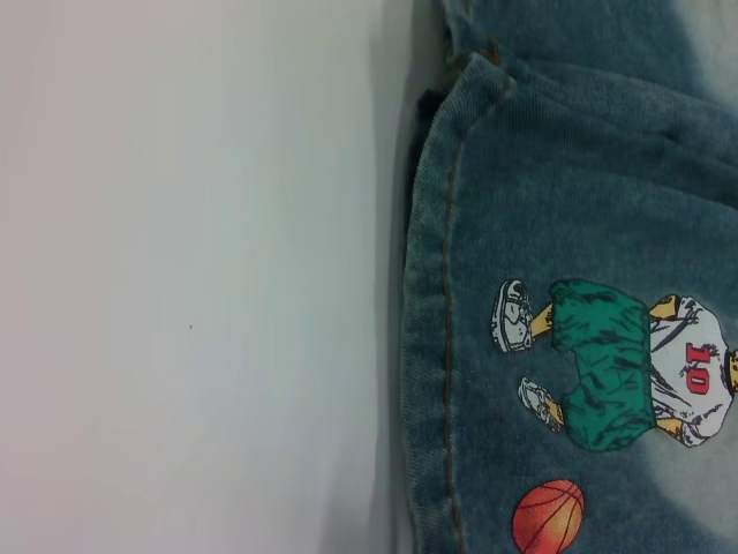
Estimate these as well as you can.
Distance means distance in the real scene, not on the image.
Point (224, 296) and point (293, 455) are 4.6 centimeters apart.
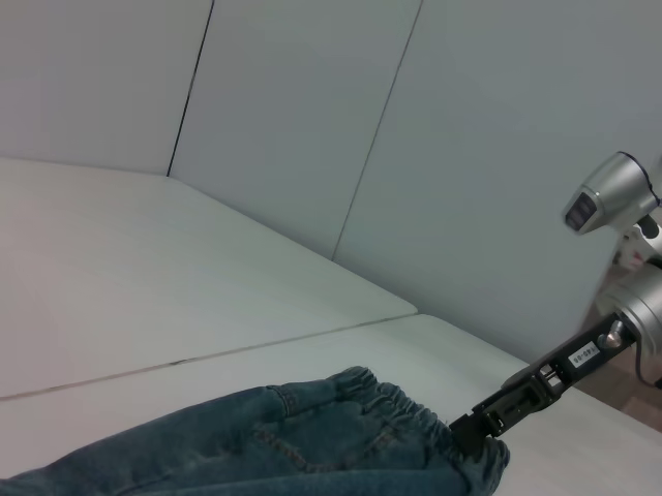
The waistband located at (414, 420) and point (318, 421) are 9.7 centimeters apart.
